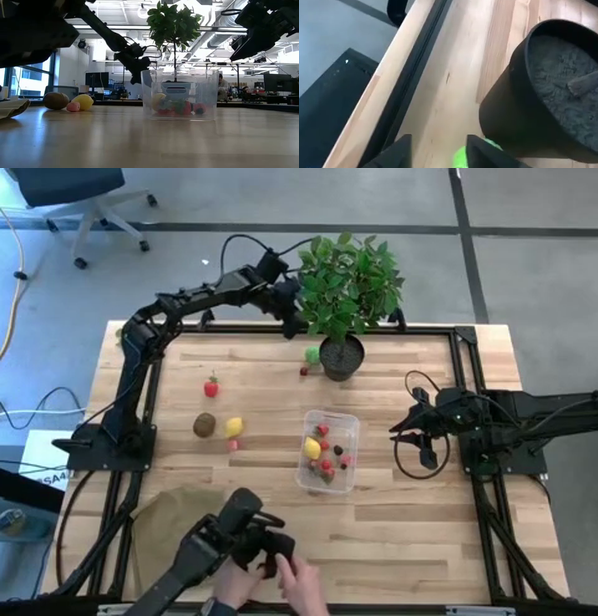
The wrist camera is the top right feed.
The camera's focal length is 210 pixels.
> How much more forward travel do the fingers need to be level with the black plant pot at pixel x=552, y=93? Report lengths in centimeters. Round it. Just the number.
6
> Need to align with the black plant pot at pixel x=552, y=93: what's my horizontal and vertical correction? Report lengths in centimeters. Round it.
right by 9, then up by 1
